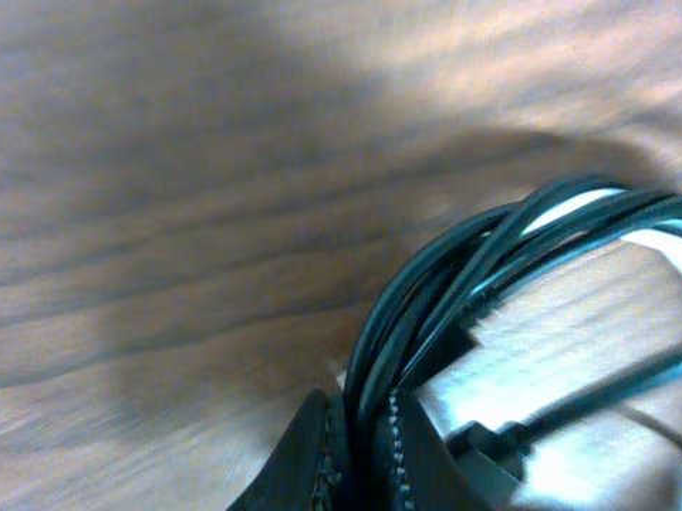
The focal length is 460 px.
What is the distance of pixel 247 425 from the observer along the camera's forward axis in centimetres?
12.0

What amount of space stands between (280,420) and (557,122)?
109 millimetres

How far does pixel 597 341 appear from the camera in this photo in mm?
124

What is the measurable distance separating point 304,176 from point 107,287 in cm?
5.7

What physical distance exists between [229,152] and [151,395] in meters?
0.065

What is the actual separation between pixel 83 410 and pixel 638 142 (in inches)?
6.43

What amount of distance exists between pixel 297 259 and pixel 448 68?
0.064 meters

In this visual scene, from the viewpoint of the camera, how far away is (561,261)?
0.118 m

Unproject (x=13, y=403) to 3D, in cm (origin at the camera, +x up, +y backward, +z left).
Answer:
(-3.7, -11.7, 8.1)

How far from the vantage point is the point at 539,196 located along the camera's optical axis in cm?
11.9

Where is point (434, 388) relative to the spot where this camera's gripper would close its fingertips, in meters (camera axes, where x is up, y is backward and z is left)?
(-0.002, -0.027, -0.021)

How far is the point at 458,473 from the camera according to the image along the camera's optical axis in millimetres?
63

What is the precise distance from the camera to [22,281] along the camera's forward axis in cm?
11.7

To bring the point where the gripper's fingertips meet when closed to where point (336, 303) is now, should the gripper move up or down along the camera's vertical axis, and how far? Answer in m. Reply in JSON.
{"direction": "up", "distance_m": 0.021}

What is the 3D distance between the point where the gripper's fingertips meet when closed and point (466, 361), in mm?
41

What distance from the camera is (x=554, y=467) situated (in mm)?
124

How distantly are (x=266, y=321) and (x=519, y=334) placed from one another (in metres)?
0.068

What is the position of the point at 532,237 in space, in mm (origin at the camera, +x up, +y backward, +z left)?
(5, -115, -49)

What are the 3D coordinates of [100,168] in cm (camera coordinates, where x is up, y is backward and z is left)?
(2.2, -11.7, 6.0)

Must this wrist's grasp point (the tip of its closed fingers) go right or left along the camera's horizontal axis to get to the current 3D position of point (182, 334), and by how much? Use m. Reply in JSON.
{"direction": "left", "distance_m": 0.044}

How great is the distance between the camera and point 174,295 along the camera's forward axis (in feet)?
0.389

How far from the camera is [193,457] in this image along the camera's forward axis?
120 millimetres
